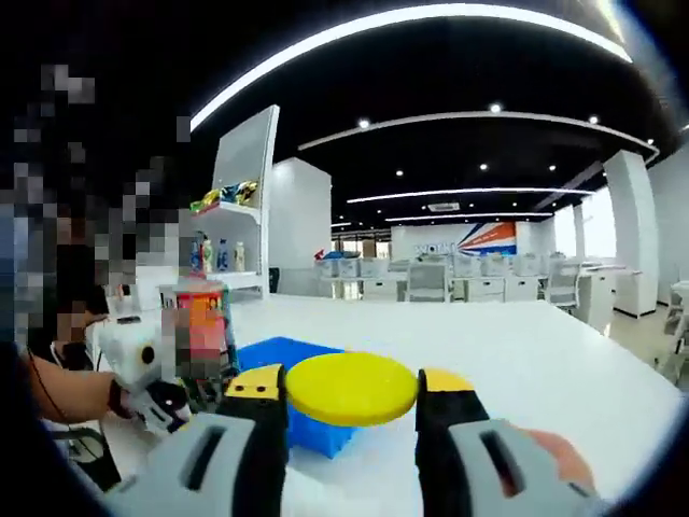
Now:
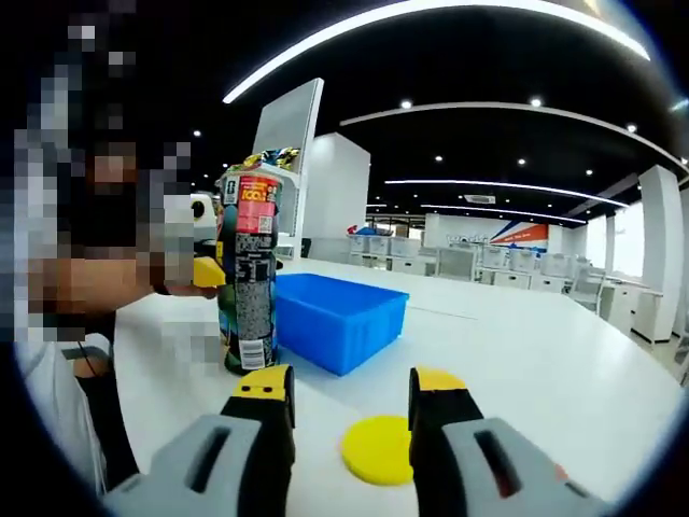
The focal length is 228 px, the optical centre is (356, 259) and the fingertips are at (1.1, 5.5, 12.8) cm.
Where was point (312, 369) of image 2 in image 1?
[300, 453]
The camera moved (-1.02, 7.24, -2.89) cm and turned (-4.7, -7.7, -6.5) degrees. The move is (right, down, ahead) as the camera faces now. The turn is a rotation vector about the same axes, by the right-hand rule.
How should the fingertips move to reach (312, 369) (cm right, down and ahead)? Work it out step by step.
Match in image 1: (300, 453)
Lens distortion: too large to triangulate
Estimated depth: about 23.8 cm
Right of the camera: about -5.0 cm
Down from the camera: about 12.8 cm
From the fingertips = (right, down, depth) - fingertips = (-5.0, 12.8, 23.8) - (1.1, 5.5, 12.8) = (-6.1, 7.3, 11.0) cm
Between the fingers? no
